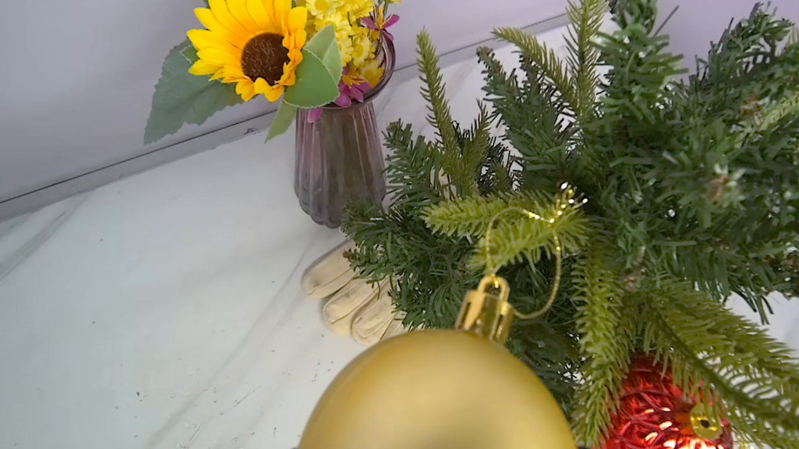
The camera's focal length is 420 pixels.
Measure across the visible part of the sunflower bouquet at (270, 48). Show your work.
True size ≈ 17.8 cm
Edge pixels: (156, 87), (390, 8)
Size in pixels = √((390 − 156)² + (87 − 8)²) = 247 px
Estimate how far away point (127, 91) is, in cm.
43.5
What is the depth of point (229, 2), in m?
0.26
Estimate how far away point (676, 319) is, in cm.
17.1
